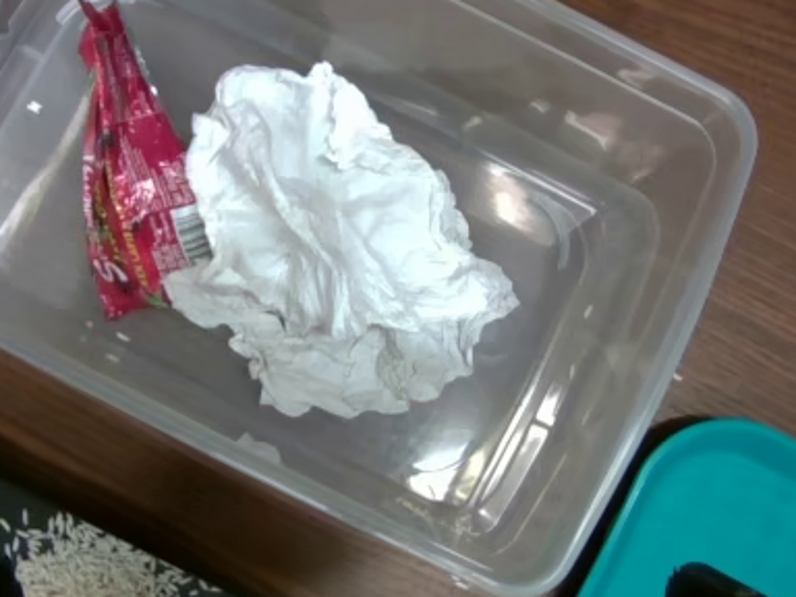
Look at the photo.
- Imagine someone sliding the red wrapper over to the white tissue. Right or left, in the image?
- right
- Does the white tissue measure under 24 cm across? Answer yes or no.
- yes
